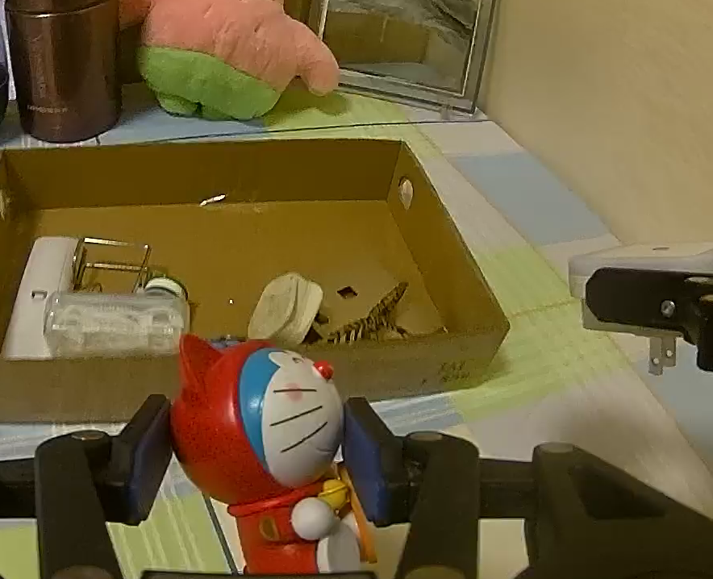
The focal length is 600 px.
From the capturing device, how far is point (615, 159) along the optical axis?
57.1cm

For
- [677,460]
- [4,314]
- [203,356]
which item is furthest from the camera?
[677,460]

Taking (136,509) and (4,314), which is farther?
(4,314)

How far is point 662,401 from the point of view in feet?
1.425

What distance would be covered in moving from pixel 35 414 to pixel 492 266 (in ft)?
1.227

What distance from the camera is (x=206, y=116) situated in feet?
1.928

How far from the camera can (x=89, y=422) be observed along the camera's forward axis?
1.070 ft

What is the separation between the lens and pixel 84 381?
0.966ft

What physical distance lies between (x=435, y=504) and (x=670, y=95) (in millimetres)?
541

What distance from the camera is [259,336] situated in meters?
0.376

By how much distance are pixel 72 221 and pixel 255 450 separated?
0.385 m

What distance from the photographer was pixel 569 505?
81 millimetres

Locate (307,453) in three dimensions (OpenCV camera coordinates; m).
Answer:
(-0.010, 0.037, 0.131)

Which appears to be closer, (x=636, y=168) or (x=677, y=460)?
(x=677, y=460)

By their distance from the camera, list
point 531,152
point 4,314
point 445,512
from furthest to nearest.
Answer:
point 531,152 > point 4,314 > point 445,512

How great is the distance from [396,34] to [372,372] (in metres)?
0.455

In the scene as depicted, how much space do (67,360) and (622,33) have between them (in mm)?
560

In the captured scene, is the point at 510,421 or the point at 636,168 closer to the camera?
the point at 510,421

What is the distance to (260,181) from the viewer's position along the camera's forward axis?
1.606 feet

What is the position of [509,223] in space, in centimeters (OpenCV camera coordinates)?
(14.7, -6.1, 56.2)

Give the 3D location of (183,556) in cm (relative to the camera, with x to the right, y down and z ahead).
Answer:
(-8.7, 14.3, 28.6)

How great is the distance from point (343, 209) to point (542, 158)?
279mm

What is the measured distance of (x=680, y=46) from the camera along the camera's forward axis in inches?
18.33
